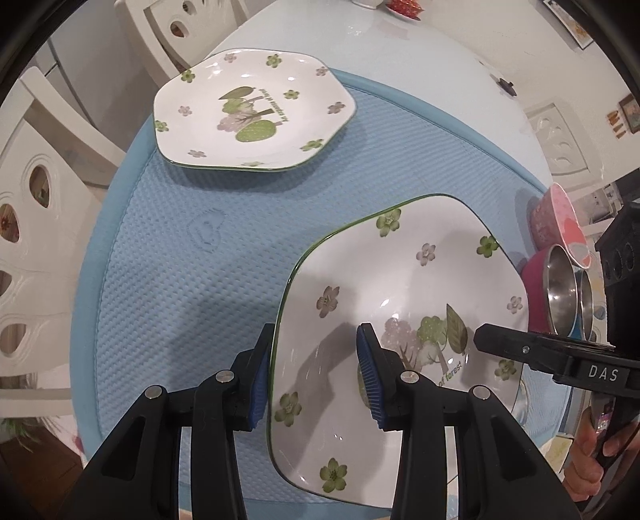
Of pixel <204, 326> and pixel <314, 365>, which is a longer way from the camera? pixel <204, 326>
Of pixel <464, 321> and pixel <353, 174>, which is a longer way from the camera? pixel <353, 174>
Of pixel <377, 63> and pixel <473, 311>, which is a longer way from the camera? pixel <377, 63>
Guess how far the blue textured mat seen at <180, 260> is from the lens. 14.5 centimetres
